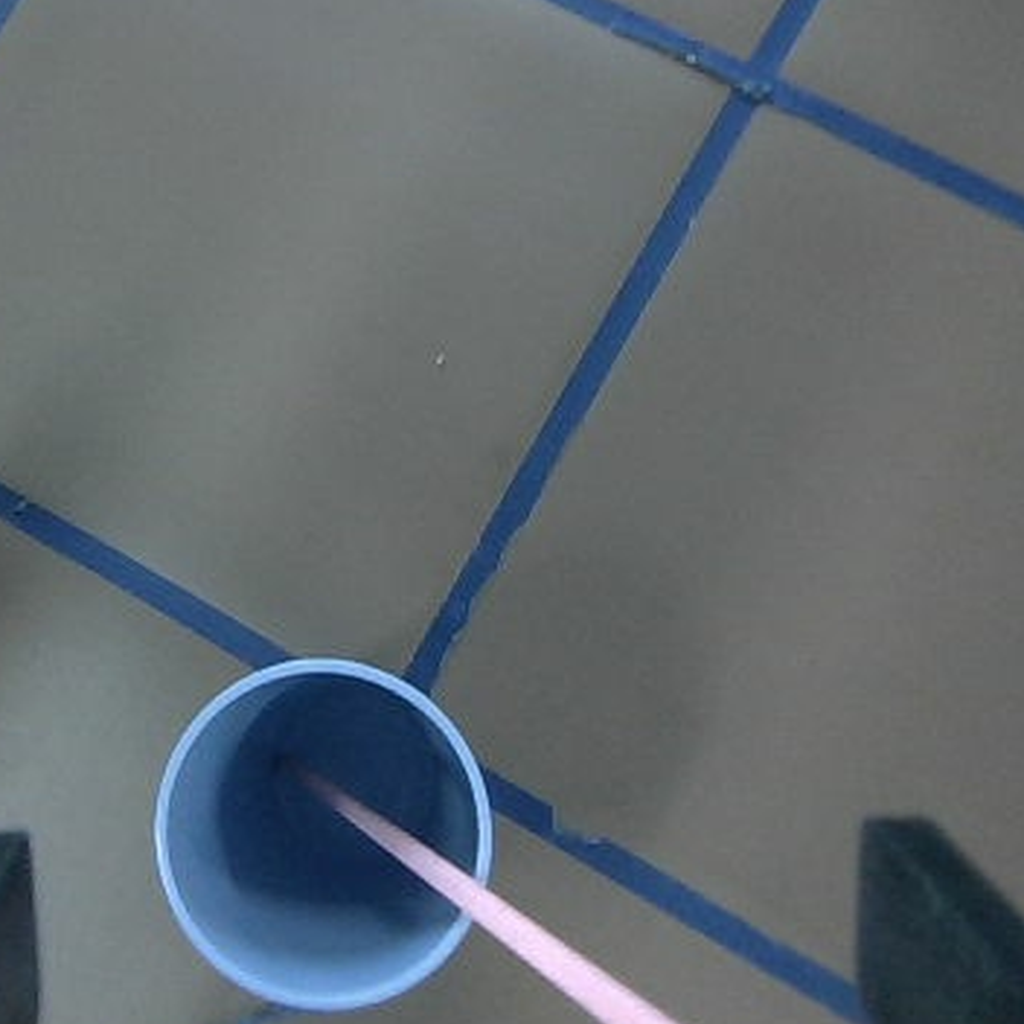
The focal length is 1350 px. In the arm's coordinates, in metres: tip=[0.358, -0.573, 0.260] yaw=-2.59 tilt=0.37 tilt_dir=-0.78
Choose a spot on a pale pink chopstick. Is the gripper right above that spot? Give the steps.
Pale pink chopstick: pixel (478, 903)
Spot straight below the gripper: (458, 777)
Offset right in the image ≈ 0.003 m
Offset up in the image ≈ -0.025 m
Image right, in the arm's axes = (cos(yaw), sin(yaw)) = (cos(-2.59), sin(-2.59)) = (-0.852, -0.524)
Image up, in the arm's axes = (-sin(yaw), cos(yaw)) = (0.524, -0.852)
Move = offset right · image right + offset up · image up = 0.003 · (-0.852, -0.524) + (-0.025) · (0.524, -0.852) = (-0.016, 0.020) m
New position = tip + move = (0.358, -0.573) + (-0.016, 0.020) = (0.342, -0.553) m
Distance to move = √((-0.016)² + 0.020²) = 0.026 m
Lined up (within 0.02 m)? 0.026 ≥ 0.02, so no
